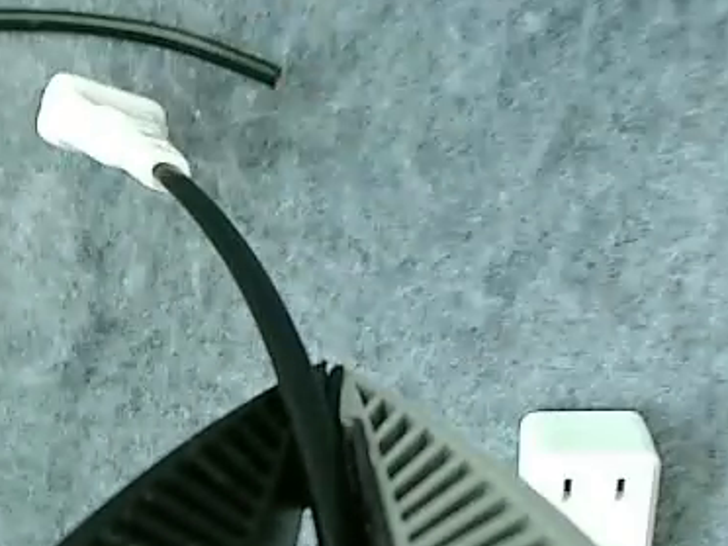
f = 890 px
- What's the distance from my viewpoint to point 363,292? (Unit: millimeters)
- Point 363,292 sits about 228 millimeters away.
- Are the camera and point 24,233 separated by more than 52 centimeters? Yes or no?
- No.
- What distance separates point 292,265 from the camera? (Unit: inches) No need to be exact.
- It's roughly 9 inches from the lens.
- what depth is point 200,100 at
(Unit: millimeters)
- Somewhere near 208 millimeters.
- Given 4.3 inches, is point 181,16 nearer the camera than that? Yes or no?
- No.
